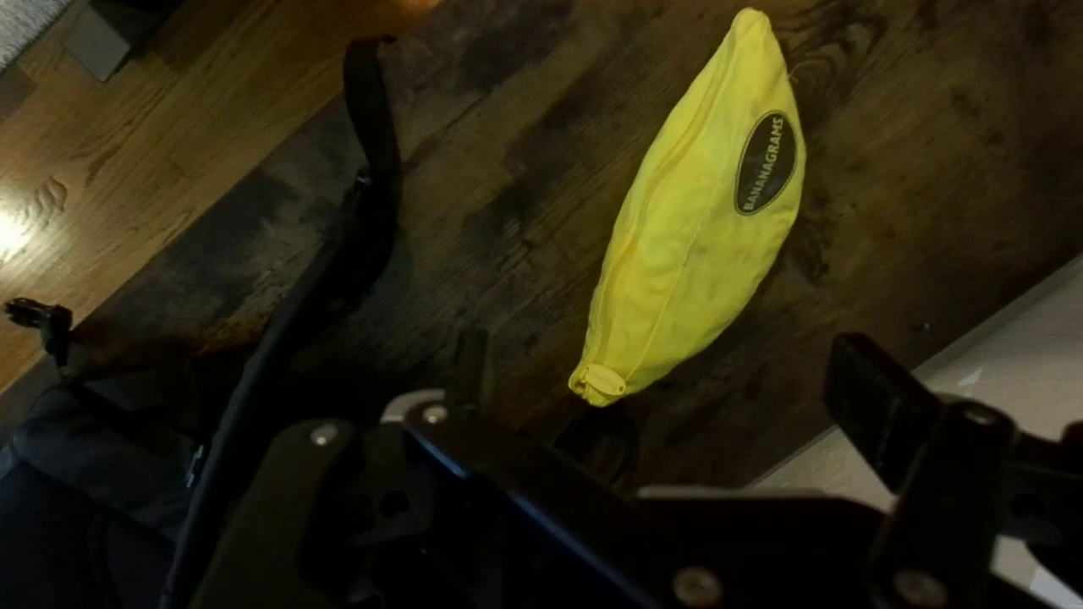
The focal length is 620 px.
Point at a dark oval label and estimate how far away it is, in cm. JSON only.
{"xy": [768, 157], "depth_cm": 30.5}
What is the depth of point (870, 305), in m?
0.39
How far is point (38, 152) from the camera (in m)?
1.05
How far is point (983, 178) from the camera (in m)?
0.37
